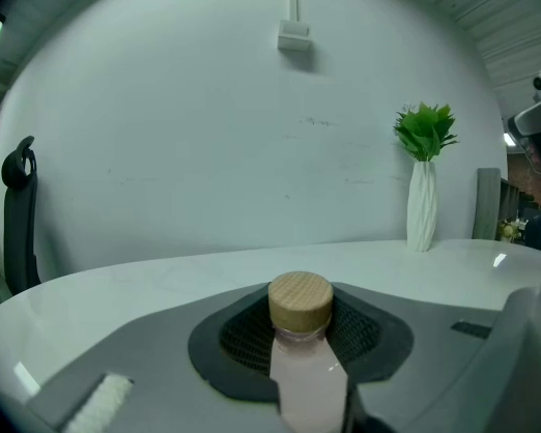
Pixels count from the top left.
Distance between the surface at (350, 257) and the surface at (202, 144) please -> 42.5 centimeters
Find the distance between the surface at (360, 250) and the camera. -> 33.4 centimeters
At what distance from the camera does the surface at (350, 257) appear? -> 30.8 centimeters
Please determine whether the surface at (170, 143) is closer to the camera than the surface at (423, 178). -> no
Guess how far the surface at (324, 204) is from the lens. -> 37.4 centimeters
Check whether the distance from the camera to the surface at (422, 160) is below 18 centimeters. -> no
